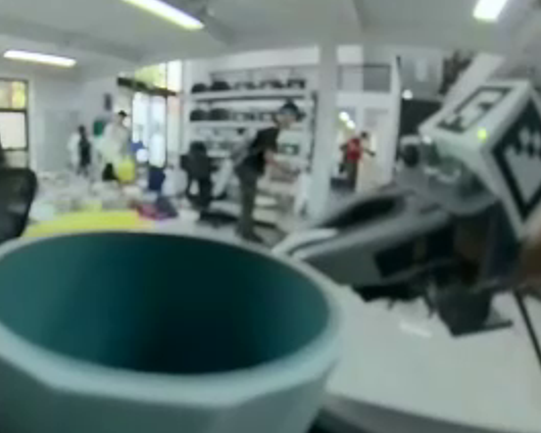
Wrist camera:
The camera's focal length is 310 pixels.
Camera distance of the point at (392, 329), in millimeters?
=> 2208 mm
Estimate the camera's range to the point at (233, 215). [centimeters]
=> 451.2 cm
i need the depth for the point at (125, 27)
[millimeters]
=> 3712 mm
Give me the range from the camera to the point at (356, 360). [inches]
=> 71.7 in
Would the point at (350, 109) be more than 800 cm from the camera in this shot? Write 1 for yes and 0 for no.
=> 0
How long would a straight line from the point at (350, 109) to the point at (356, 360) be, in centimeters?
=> 489.7 cm
